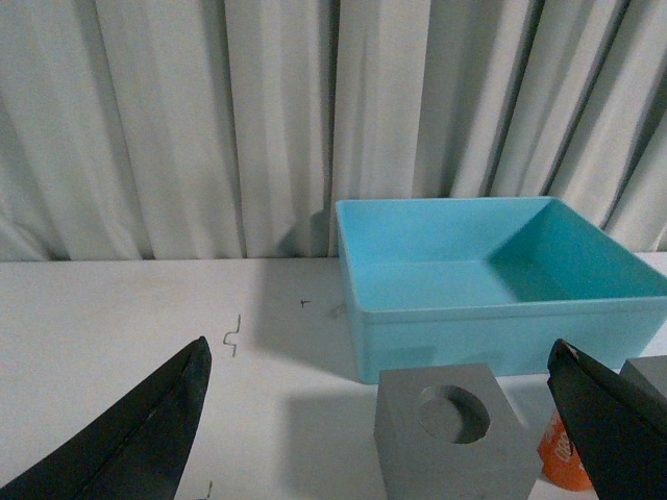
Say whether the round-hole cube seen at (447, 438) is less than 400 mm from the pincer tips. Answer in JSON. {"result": true}
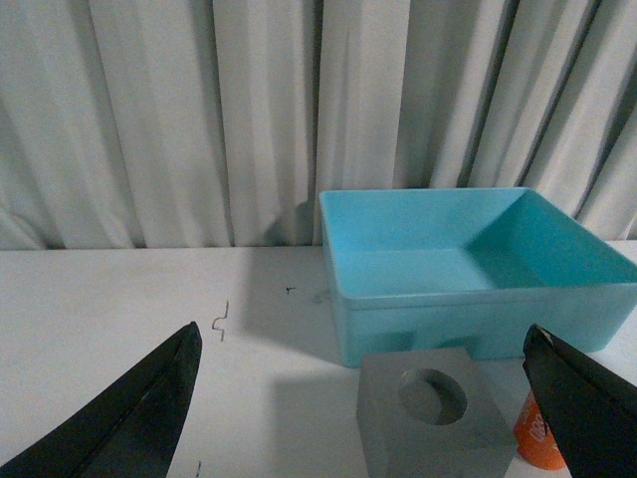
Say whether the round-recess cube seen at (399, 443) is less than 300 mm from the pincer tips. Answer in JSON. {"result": true}
